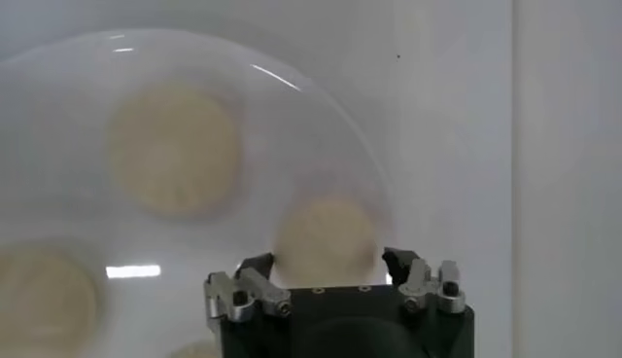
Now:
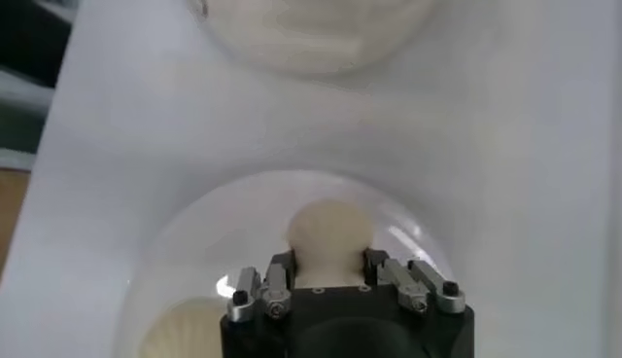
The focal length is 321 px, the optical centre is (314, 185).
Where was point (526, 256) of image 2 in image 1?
[449, 137]
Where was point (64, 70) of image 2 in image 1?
out of view
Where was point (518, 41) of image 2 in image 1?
out of view
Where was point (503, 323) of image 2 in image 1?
[434, 210]
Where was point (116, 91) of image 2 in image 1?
out of view
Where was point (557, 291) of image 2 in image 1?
[478, 171]
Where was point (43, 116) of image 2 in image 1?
out of view
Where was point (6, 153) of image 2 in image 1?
out of view
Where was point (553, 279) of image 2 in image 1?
[474, 159]
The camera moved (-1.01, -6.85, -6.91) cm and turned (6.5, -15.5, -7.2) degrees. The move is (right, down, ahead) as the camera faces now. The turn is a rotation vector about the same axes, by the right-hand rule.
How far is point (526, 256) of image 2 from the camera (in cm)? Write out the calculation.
Match in image 1: (449, 137)
Lens distortion: small
Corrected for the turn = (449, 137) rotated by (-6.5, 15.5, 7.2) degrees = (569, 195)
Parallax in y = 195 - 256 = -61 px
Pixels from centre = 195 - 185 = 10 px
Depth = (focal length · move down - pixels from centre · move ahead) / parallax = (321 · (-6.85) - 10 · (-6.91)) / (-61) = (-2198.85 - (-69.1)) / (-61) = -2129.75 / (-61) = 34.9 cm
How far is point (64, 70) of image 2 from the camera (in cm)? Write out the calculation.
Match in image 1: out of view, so can't triangulate
Depth ≈ 30.4 cm
